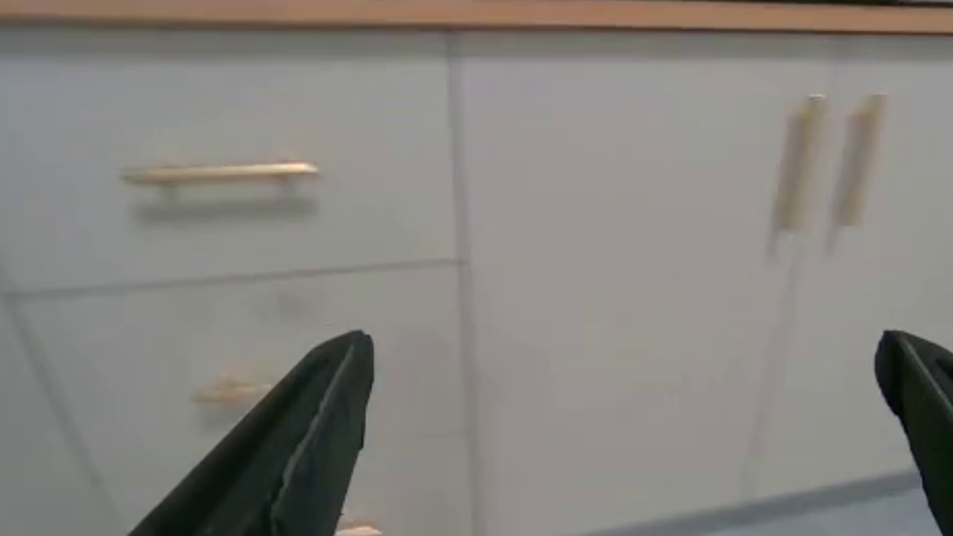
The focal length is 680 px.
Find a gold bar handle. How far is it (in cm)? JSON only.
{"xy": [791, 208], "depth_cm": 84.3}
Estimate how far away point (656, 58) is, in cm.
67.7
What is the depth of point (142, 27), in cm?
53.4
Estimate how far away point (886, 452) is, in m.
1.218
